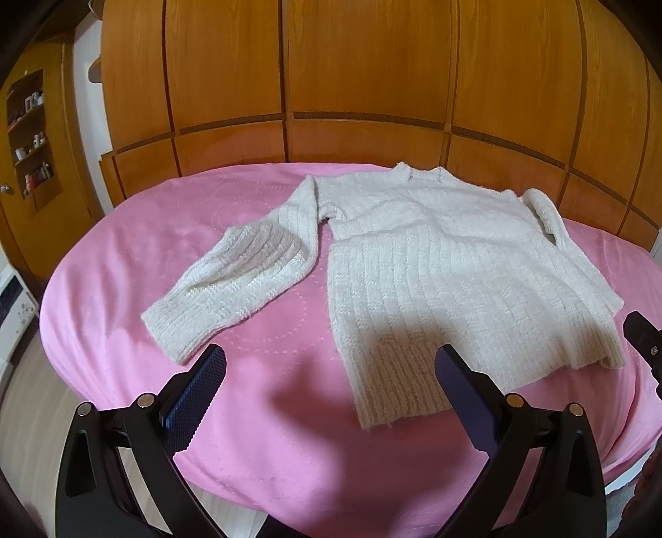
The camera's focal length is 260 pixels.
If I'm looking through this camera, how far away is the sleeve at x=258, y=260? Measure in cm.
28 cm
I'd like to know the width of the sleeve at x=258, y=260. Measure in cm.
8 cm
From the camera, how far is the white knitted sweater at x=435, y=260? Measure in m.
0.28 m
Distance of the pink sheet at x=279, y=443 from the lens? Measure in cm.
15 cm
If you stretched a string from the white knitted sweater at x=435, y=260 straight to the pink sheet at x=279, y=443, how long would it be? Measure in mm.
249 mm
